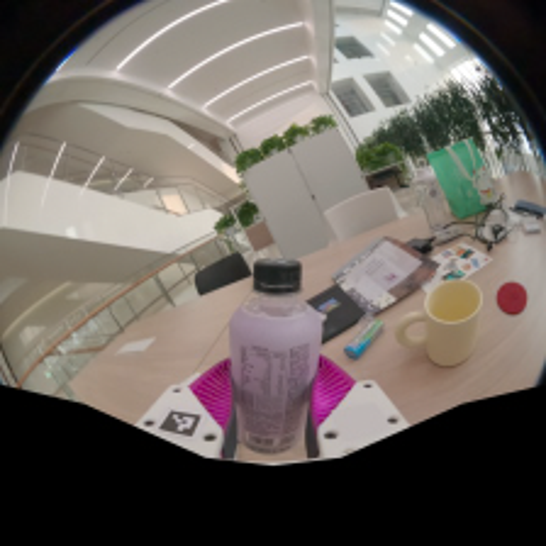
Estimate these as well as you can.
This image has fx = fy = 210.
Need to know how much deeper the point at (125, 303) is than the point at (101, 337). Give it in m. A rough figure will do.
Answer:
0.7 meters
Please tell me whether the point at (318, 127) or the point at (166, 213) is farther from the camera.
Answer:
The point at (166, 213)
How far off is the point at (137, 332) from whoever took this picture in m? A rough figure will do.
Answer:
1.3 meters
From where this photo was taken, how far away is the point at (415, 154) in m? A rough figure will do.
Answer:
3.2 meters
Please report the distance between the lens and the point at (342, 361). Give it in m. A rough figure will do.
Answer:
0.3 meters
